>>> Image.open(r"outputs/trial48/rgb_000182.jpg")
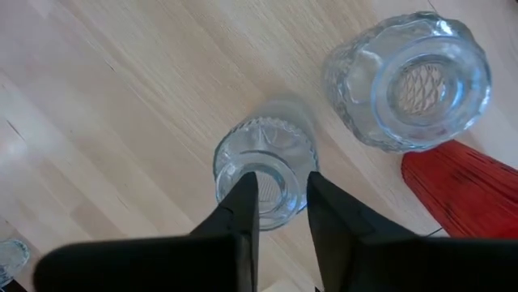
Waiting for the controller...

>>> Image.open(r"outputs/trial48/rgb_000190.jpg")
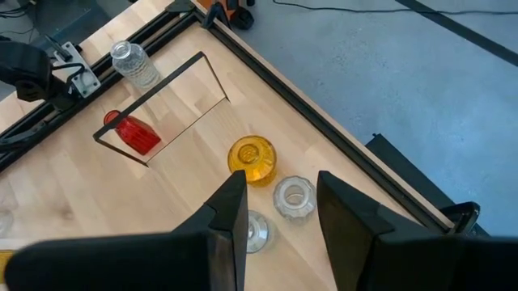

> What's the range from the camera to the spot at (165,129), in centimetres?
Depth: 57.0 centimetres.
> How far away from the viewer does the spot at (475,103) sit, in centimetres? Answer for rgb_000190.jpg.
Close to 130.9 centimetres.
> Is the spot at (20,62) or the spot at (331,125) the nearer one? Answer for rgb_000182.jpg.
The spot at (331,125), by the look of it.
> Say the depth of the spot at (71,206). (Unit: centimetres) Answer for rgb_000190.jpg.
The camera is 55.1 centimetres from the spot at (71,206).
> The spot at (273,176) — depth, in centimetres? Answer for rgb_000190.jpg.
It's roughly 43.4 centimetres from the lens.
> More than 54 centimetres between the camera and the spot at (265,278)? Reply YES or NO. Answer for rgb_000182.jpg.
NO
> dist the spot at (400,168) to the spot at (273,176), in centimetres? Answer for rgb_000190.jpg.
Somewhere around 49.5 centimetres.
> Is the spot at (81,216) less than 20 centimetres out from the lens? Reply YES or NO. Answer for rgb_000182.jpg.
NO
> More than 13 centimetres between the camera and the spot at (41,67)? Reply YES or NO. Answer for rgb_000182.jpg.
YES
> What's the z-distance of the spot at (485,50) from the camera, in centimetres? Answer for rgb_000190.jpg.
Roughly 139.7 centimetres from the viewpoint.
